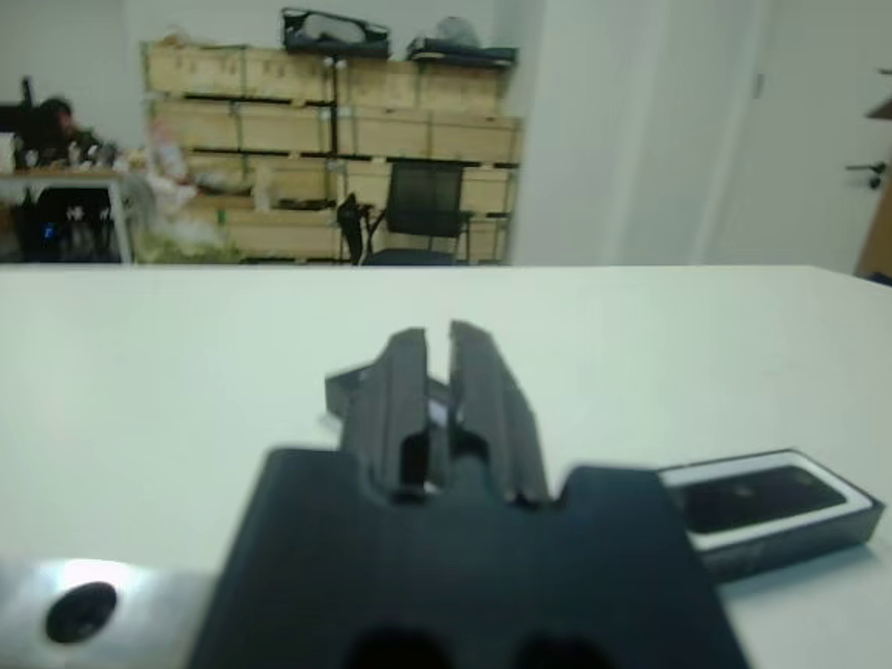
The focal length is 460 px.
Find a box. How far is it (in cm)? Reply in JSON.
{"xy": [767, 510], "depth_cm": 18.6}
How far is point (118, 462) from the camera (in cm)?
23.3
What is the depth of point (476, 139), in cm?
261.5
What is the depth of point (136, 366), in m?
0.33
